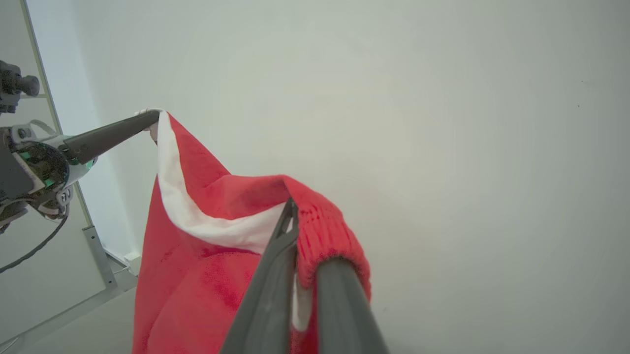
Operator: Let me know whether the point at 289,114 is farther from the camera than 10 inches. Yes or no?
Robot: Yes
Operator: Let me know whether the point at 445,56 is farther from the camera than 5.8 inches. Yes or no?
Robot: Yes
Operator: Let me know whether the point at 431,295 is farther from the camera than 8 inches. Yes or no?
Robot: Yes
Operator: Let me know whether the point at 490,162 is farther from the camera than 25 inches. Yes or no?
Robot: No
